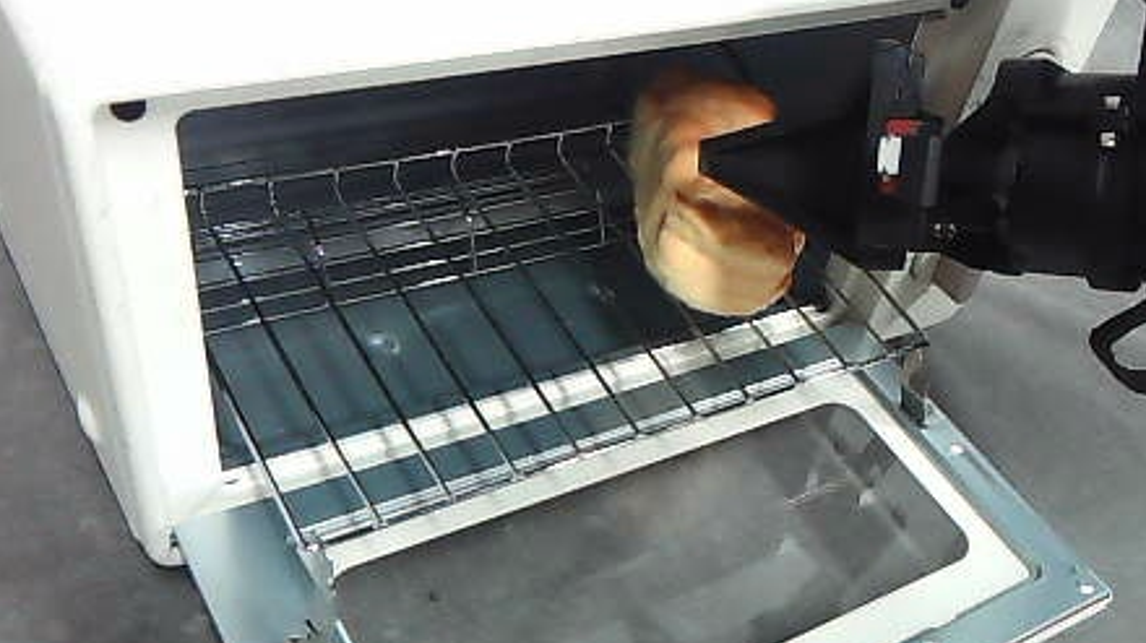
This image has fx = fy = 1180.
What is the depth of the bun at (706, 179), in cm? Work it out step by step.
Actual span ≈ 8.8 cm
Opposite edges: (681, 71), (739, 317)
Apparent span = √((739 - 681)² + (317 - 71)²) = 253 px
Depth = focal length · actual span / apparent span = 1180 · 8.8 / 253 = 41.0 cm
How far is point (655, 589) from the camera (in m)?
0.450
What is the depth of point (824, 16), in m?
0.358
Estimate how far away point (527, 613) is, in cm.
43.0
